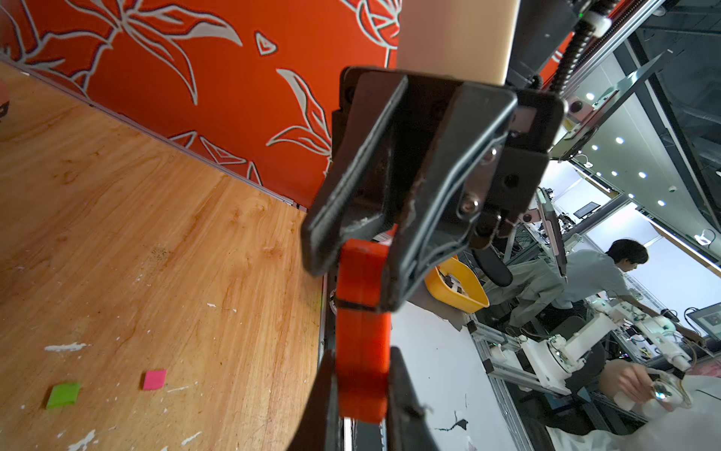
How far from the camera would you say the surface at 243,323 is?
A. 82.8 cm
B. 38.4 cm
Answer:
B
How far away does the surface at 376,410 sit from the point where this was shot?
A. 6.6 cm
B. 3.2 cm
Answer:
A
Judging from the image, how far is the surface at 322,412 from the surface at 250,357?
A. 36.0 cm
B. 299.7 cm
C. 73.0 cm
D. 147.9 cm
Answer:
A
